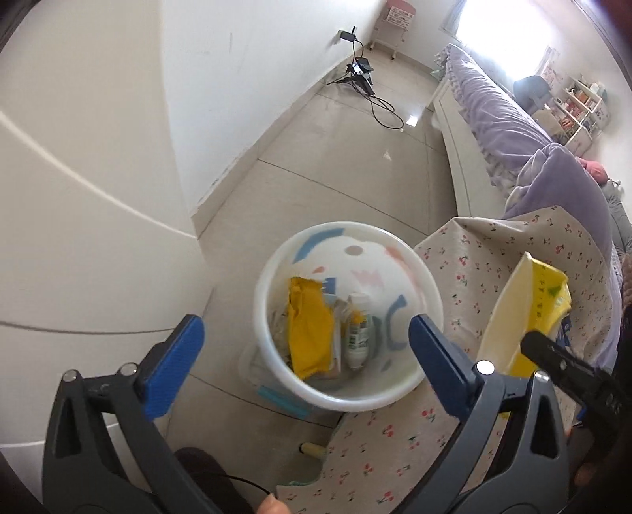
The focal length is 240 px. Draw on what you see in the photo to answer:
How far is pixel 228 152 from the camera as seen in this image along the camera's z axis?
19.86 inches

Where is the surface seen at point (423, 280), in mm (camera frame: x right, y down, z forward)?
(127, 35, 238)

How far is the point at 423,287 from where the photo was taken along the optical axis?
0.24m

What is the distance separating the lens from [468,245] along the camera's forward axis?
0.27 m

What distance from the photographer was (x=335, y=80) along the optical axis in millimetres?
1126

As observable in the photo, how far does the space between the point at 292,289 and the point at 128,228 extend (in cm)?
17.2

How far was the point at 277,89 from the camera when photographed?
58.0 centimetres

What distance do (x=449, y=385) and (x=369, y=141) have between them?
96.5 cm

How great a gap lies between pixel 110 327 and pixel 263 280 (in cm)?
14.7

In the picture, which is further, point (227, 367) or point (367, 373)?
point (227, 367)

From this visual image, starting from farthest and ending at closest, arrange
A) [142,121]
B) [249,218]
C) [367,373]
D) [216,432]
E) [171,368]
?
[249,218] → [216,432] → [367,373] → [142,121] → [171,368]

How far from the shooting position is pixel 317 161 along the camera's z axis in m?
0.75

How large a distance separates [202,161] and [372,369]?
457 millimetres

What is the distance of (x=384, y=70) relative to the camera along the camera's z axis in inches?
60.42

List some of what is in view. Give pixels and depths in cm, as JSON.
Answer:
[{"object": "small white bottle", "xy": [357, 330], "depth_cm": 31.8}, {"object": "yellow wrapper", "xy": [308, 332], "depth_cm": 23.9}, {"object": "white bin", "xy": [425, 272], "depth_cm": 23.9}]

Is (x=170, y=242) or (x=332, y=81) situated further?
(x=332, y=81)

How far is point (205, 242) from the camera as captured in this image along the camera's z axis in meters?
0.53

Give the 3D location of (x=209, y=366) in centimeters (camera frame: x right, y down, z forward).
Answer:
(-18.9, 23.1, 41.0)
